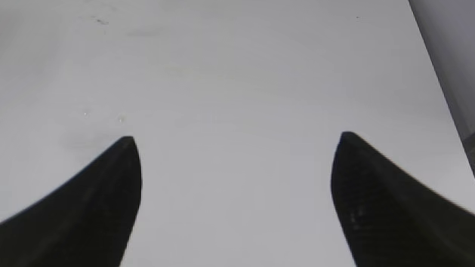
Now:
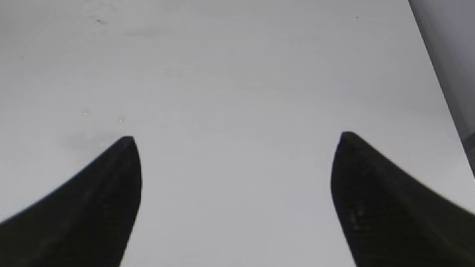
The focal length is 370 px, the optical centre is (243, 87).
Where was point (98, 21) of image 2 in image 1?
[98, 21]
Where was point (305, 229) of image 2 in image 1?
[304, 229]
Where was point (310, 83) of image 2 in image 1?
[310, 83]
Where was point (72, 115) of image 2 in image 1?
[72, 115]
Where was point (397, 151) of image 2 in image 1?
[397, 152]
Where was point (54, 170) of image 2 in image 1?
[54, 169]
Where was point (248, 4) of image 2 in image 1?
[247, 4]
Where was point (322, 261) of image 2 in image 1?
[322, 261]
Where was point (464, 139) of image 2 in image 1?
[464, 140]
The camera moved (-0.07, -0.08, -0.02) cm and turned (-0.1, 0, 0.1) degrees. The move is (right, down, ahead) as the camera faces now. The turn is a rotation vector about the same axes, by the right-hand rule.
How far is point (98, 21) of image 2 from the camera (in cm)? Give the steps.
In image 1: (98, 21)
Lens distortion: small
With the camera's turn undone = (98, 21) rotated by (0.1, 0, -0.1) degrees = (98, 21)
Shift in x = 98 − 98 = 0 px, too small to triangulate
Estimated depth ≈ 42.9 cm
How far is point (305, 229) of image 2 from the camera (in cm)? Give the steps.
In image 1: (304, 229)
Lens distortion: small
With the camera's turn undone = (304, 229) rotated by (0.1, 0, -0.1) degrees = (304, 228)
Shift in x = 304 − 305 = -1 px, too small to triangulate
Estimated depth ≈ 30.9 cm
